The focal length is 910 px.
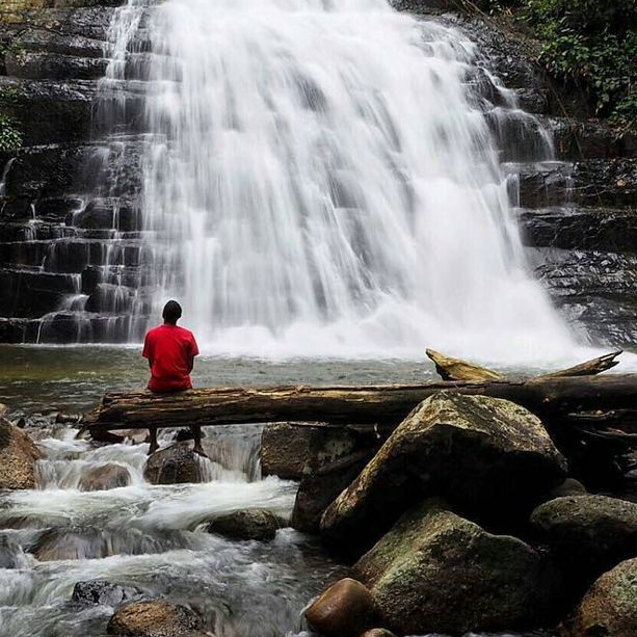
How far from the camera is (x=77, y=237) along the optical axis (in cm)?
1553

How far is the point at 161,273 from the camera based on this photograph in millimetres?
15580

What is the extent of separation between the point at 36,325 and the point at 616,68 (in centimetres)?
1324

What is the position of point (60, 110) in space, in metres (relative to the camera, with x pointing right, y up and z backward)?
(-4.87, 3.91, -17.63)

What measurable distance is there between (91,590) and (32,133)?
545 inches

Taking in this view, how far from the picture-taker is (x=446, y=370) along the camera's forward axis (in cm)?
716

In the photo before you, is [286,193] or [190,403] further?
[286,193]

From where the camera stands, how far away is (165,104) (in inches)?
725

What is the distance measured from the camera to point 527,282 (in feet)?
54.2

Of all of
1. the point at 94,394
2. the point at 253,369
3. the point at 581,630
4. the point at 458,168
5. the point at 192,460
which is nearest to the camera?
the point at 581,630

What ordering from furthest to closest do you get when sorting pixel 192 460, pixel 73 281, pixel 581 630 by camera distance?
pixel 73 281
pixel 192 460
pixel 581 630

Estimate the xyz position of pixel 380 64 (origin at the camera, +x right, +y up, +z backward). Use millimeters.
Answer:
(1391, 5610, -20635)

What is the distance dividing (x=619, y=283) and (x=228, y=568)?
1229cm

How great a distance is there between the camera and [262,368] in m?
12.1

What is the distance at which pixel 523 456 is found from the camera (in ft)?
18.0

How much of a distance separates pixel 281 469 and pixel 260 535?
4.85 feet

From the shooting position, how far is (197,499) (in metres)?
7.07

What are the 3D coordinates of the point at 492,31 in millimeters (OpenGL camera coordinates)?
(4112, 6761, -21979)

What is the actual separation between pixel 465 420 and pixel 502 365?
767cm

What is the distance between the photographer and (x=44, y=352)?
13645mm

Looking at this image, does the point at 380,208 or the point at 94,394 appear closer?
the point at 94,394

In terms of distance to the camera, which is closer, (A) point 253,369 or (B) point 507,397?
(B) point 507,397

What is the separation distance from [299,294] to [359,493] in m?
10.3
